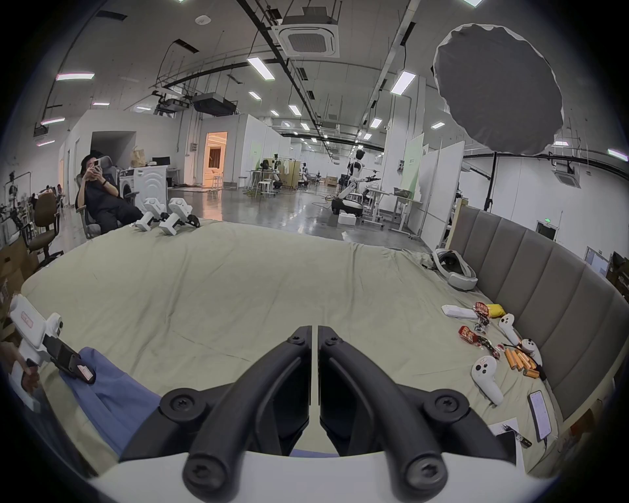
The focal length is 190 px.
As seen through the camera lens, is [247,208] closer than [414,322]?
No

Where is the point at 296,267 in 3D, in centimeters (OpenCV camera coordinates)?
(-6.2, 5.2, 64.5)

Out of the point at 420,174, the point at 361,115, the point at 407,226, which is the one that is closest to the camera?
the point at 420,174

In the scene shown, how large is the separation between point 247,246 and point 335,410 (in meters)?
0.73

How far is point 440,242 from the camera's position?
7.533ft

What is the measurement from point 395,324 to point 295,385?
0.44m

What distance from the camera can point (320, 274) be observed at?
0.62m

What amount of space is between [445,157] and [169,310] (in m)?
3.56

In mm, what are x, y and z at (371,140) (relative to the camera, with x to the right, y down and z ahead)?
(2204, -4293, 6185)

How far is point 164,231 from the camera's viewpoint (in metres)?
0.73

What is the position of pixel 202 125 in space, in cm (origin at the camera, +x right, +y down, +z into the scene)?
(-445.9, -505.2, 544.8)

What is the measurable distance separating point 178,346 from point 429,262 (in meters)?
1.05

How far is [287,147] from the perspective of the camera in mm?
6447

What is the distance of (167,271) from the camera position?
467 mm

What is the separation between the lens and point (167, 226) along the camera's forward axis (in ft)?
2.34

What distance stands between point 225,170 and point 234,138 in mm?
1283

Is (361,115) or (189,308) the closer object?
(189,308)

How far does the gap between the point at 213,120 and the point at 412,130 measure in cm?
722.8

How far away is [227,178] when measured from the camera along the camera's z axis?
244.21 inches

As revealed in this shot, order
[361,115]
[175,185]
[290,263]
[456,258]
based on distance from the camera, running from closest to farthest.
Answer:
1. [290,263]
2. [456,258]
3. [175,185]
4. [361,115]

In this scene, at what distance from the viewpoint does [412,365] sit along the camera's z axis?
0.31 metres

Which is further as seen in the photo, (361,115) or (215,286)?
(361,115)

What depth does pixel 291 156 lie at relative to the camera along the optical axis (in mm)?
6561
